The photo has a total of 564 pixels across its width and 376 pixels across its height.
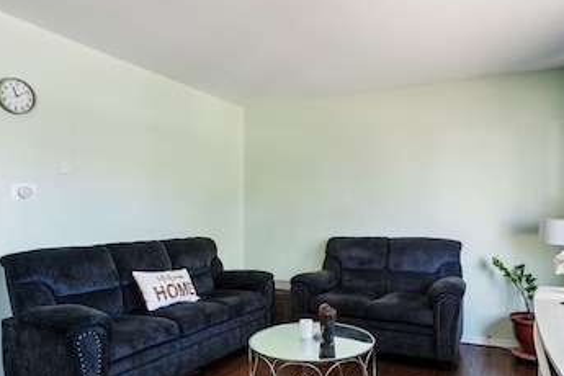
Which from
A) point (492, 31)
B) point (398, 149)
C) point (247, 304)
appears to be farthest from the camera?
point (398, 149)

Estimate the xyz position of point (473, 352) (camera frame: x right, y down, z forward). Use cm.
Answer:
(165, 141, 341)

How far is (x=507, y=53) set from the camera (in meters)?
3.15

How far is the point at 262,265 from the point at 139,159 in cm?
180

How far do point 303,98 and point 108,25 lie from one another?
2119mm

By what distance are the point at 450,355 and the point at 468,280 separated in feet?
3.23

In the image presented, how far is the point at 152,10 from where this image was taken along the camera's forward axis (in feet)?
9.13

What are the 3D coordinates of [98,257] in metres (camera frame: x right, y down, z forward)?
(-1.26, 0.51, 3.15)

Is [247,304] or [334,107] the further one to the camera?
[334,107]

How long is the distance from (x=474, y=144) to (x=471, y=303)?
144 cm

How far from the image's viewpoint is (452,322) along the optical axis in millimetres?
2926

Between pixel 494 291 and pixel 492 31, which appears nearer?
pixel 492 31

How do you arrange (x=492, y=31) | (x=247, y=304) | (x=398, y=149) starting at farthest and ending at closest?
1. (x=398, y=149)
2. (x=247, y=304)
3. (x=492, y=31)

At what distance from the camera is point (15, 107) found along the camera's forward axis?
295 cm

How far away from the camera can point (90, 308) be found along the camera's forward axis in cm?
277

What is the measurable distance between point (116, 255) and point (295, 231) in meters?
1.92

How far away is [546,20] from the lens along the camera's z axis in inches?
103

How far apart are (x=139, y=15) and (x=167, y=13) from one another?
0.60 feet

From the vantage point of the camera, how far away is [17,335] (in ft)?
8.52

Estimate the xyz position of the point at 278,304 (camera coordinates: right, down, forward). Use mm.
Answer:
(-6, 1116, 4002)

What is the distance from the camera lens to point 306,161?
15.2 feet

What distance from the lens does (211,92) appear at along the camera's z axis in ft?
14.9

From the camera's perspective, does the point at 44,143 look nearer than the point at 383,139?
Yes
